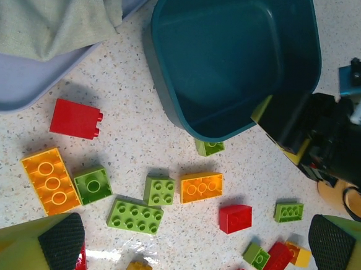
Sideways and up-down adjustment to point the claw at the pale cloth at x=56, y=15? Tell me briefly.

Shift 128 millimetres to the left and 74 millimetres up.

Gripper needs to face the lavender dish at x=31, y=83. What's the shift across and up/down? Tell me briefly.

Roughly 159 millimetres to the left and 16 millimetres up.

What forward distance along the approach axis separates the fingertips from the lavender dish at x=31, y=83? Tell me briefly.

157 millimetres more.

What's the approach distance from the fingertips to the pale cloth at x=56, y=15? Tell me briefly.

It's 173 millimetres.

